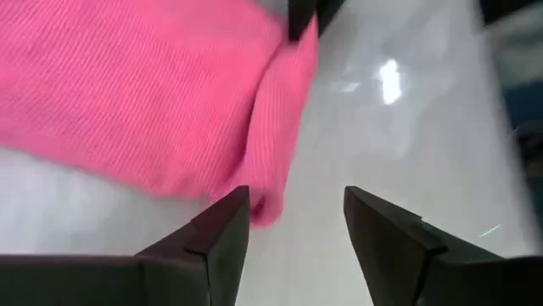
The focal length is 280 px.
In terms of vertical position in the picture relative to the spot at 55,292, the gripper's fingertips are further up.
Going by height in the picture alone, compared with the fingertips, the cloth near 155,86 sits higher.
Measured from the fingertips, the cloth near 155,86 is 100mm away.
